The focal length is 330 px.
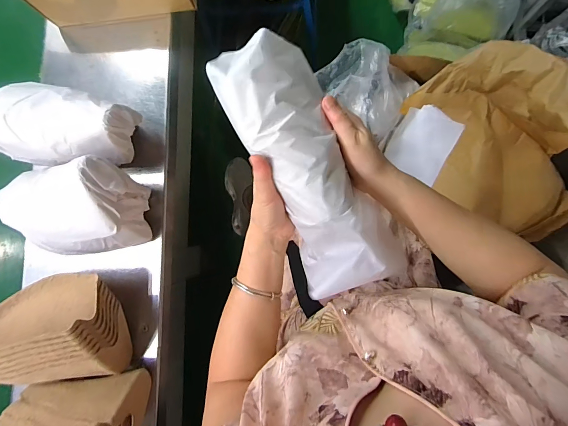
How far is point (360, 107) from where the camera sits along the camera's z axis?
2.617ft

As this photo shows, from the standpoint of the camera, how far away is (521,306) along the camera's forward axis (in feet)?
1.07

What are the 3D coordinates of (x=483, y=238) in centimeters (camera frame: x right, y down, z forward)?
(22.2, 2.7, 36.7)

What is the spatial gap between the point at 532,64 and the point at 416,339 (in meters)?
0.70

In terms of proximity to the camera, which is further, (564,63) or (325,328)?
(564,63)

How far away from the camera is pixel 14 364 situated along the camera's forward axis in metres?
0.42

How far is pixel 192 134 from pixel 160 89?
20.24 inches

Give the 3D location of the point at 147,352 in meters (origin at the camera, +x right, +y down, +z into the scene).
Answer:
(-0.211, 0.213, 0.516)

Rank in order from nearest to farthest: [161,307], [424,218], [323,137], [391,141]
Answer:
[323,137]
[424,218]
[161,307]
[391,141]

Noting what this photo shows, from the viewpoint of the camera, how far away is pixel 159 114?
0.54 m

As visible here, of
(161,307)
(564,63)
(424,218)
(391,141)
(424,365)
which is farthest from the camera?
(391,141)

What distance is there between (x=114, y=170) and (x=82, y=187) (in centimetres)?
4.6

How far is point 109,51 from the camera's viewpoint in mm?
564

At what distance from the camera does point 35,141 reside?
43.5cm

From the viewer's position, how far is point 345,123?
34.8 centimetres

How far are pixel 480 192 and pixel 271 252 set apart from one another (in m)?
0.53

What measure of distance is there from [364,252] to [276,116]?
0.17 metres

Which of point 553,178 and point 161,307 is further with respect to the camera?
point 553,178

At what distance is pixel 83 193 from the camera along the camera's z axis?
399 millimetres

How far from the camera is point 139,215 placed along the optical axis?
1.567 feet

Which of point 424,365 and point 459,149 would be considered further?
point 459,149

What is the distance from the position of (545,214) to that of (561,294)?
0.52m

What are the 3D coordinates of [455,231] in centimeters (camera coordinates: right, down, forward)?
(19.5, 2.0, 37.4)
